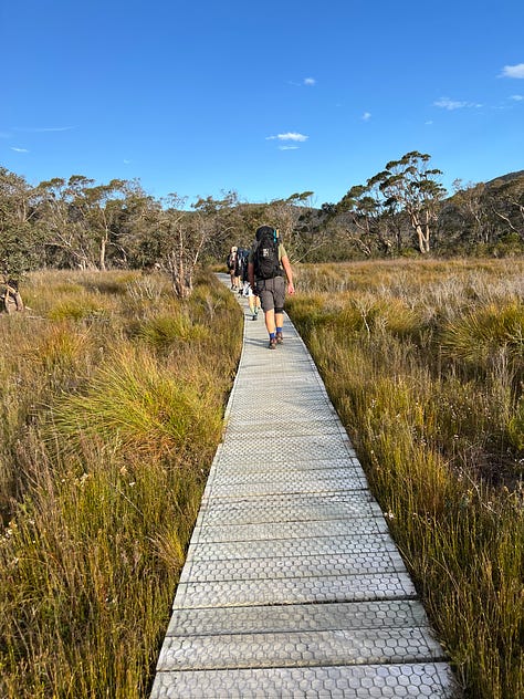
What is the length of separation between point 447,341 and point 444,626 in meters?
4.48

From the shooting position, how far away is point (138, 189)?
22797 mm

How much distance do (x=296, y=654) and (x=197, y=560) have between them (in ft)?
2.47

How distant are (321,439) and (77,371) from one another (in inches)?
133

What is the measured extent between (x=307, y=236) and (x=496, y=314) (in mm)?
43572

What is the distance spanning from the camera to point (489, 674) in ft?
4.50

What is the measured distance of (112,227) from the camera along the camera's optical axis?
42875 millimetres

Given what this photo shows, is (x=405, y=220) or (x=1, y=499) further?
(x=405, y=220)

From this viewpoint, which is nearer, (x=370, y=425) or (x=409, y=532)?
(x=409, y=532)

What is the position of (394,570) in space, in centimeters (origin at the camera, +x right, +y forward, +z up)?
(65, 201, -108)

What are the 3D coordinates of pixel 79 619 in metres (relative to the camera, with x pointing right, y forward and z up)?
(-0.78, 1.74, -1.15)

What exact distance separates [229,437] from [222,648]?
2032 mm

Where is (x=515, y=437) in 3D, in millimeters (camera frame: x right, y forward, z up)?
(1841, 2973, -638)

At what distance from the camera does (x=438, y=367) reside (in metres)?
4.66

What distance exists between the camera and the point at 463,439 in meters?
3.08

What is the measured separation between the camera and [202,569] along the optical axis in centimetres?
210

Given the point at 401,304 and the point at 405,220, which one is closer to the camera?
the point at 401,304

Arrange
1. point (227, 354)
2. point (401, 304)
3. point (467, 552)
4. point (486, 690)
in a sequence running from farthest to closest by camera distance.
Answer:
point (401, 304) → point (227, 354) → point (467, 552) → point (486, 690)

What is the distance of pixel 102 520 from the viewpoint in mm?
2354

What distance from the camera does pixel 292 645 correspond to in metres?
1.63

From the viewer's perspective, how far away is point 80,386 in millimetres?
4324

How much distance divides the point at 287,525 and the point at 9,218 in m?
10.2

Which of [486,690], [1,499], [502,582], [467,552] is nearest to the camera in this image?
[486,690]
